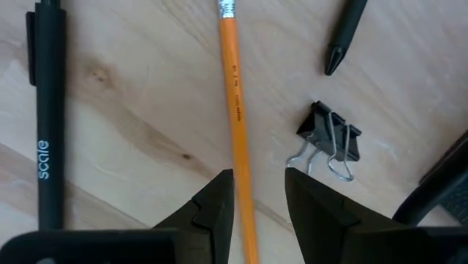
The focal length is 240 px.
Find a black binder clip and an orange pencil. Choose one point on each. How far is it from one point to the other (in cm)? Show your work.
Black binder clip: at (325, 131), depth ≈ 12.2 cm
Orange pencil: at (228, 23), depth ≈ 10.8 cm
Gap in the image plane ≈ 7.0 cm
Depth gap = 12.2 − 10.8 = 1.4 cm
Total distance = √(gap in the image plane² + depth gap²) = √(7.0² + 1.4²) = 7.1 cm
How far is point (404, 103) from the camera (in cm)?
13.6
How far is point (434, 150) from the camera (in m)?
0.148
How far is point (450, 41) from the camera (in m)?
0.130
